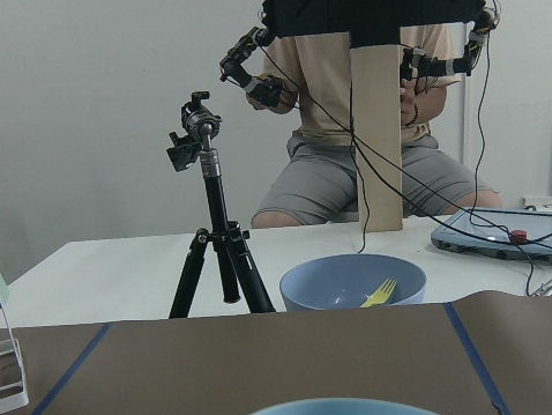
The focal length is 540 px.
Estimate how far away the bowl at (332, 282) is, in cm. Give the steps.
Physical size ≈ 19.7 cm
Edge pixels: (279, 285), (426, 276)
Size in pixels = √((426 − 279)² + (285 − 276)²) = 147 px
Distance = focal length × physical size ÷ size in pixels = 540 × 19.7 ÷ 147 = 72.4 cm
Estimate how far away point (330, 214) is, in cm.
146.5
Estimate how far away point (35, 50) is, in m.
2.296
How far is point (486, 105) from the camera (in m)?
2.414
